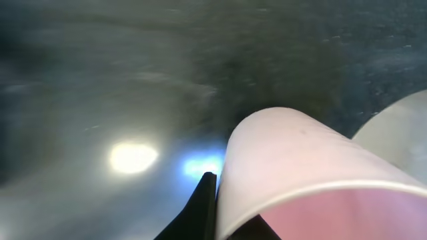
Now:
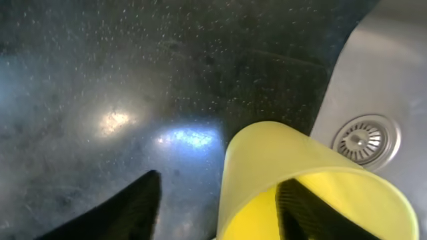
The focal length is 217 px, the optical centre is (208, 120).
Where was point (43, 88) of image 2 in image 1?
[73, 218]
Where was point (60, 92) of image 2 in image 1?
[88, 220]
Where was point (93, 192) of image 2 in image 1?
out of view
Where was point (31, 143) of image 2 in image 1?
out of view
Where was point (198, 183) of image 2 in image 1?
out of view
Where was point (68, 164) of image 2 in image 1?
out of view
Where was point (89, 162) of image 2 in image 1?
out of view
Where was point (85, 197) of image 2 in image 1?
out of view
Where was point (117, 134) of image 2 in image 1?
out of view
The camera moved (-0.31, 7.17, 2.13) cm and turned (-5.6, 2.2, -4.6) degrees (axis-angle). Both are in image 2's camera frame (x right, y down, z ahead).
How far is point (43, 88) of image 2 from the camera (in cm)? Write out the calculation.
In image 1: (73, 218)
Lens distortion: small
Without the rotation = (73, 218) rotated by (5.6, -2.2, 4.6) degrees = (60, 184)
Parallax in y = 184 - 88 = 96 px
Pixels from centre = 184 - 120 = 64 px
Depth = (focal length * move down - pixels from centre * move ahead) / parallax = (217 * 7.17 - 64 * 2.13) / 96 = (1555.89 - 136.32) / 96 = 1419.57 / 96 = 14.8 cm
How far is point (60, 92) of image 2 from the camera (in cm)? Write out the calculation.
In image 1: (88, 220)
Lens distortion: small
Without the rotation = (88, 220) rotated by (5.6, -2.2, 4.6) degrees = (75, 187)
Parallax in y = 187 - 92 = 95 px
Pixels from centre = 187 - 120 = 67 px
Depth = (focal length * move down - pixels from centre * move ahead) / parallax = (217 * 7.17 - 67 * 2.13) / 95 = (1555.89 - 142.71) / 95 = 1413.18 / 95 = 14.9 cm
